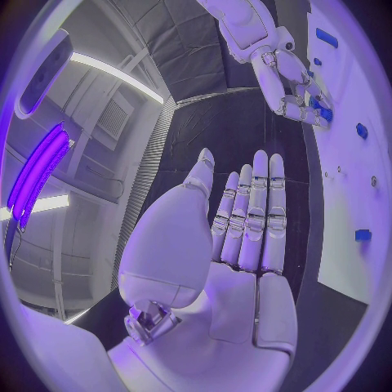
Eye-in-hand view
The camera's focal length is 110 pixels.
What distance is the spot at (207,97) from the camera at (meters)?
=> Roughly 1.082m.
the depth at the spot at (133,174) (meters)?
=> Roughly 1.348m.
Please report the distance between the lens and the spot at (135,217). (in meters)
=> Roughly 1.134m.
